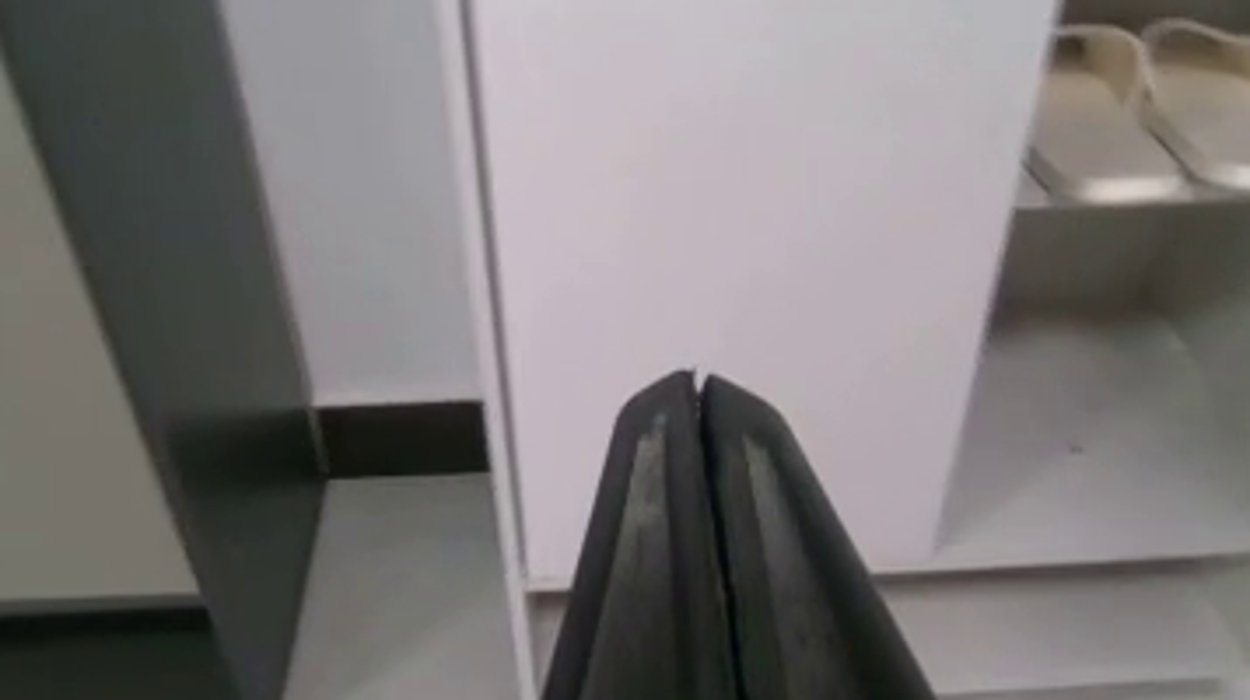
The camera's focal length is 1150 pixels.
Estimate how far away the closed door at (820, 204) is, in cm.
57.9
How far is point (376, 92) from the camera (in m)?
0.83
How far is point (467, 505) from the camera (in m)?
1.01
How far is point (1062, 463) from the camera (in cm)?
81.6
